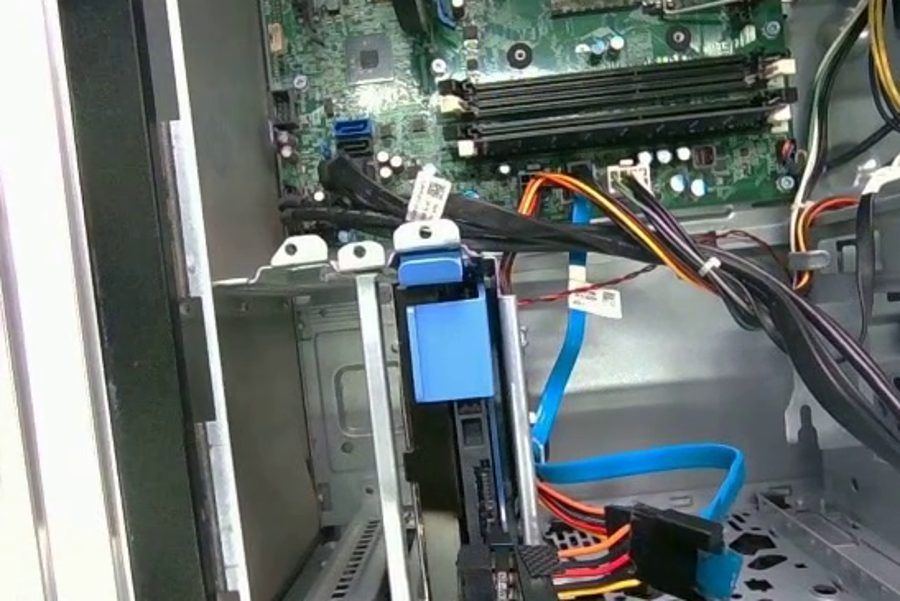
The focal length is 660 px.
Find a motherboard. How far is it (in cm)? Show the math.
Pixel: (486, 55)
Endpoints: (269, 65), (792, 65)
Size in pixels = 792 - 269 = 523 px
True size: about 24.1 cm
Depth = focal length * true size / size in pixels = 660 * 24.1 / 523 = 30.4 cm
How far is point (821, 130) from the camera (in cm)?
30.5
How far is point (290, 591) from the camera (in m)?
0.249
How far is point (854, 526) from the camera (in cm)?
29.1
